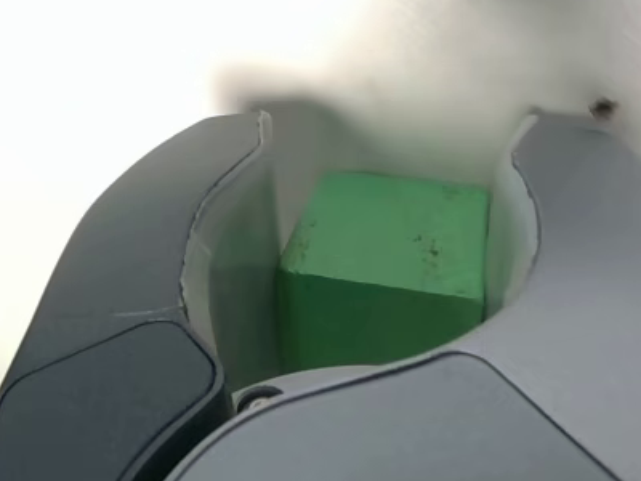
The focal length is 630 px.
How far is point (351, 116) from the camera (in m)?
0.147
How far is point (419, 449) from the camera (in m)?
0.055
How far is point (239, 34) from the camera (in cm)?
14.5
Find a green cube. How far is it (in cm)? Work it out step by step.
Location: (382, 258)
Opposite edges: (278, 272), (483, 272)
Size in the image = 483 - 278 = 205 px
True size ≈ 3.8 cm
Distance from the camera = focal length * true size / size in the image = 630 * 3.8 / 205 = 11.7 cm
